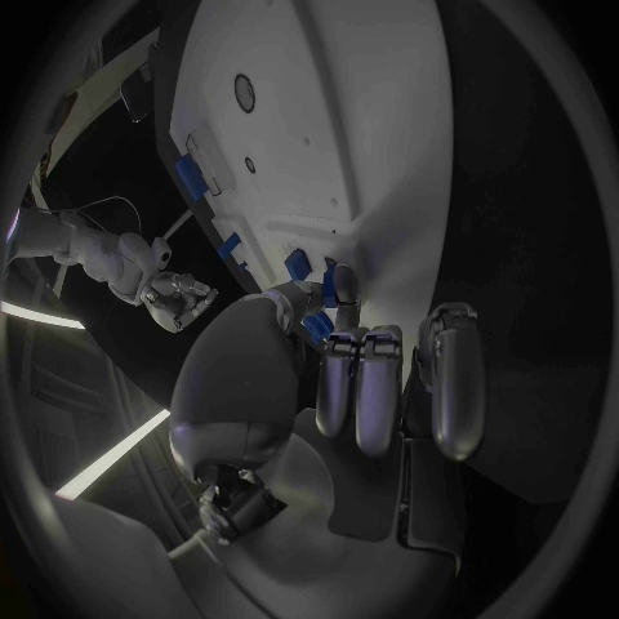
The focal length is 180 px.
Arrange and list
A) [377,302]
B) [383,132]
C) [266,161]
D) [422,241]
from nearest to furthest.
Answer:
1. [383,132]
2. [422,241]
3. [266,161]
4. [377,302]

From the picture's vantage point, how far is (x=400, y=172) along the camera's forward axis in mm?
68

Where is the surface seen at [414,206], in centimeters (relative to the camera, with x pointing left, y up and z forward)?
(-5.2, 4.2, 7.4)

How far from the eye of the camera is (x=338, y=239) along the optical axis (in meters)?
0.122

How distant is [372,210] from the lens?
0.308 ft

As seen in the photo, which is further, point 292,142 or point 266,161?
point 266,161

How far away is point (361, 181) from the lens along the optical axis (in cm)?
8.5

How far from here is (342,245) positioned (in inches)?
4.63

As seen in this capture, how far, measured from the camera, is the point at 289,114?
0.072 meters

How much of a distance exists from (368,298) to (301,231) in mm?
76

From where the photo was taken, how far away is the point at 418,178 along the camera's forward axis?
0.209 feet

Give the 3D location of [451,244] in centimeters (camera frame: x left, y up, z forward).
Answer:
(-7.3, 2.8, 7.2)

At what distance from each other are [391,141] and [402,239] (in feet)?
0.148

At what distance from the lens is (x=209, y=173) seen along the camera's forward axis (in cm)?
16.0

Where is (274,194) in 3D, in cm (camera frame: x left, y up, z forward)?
(3.2, 7.6, 13.0)

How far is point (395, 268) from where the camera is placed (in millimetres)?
109

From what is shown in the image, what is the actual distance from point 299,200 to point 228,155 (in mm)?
106

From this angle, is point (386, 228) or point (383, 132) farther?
point (386, 228)

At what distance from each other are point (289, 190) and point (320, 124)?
5.3 cm

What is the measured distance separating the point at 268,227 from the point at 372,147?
0.436ft

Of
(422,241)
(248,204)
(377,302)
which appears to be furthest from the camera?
(248,204)

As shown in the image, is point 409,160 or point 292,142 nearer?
point 409,160

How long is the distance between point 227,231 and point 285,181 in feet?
0.687
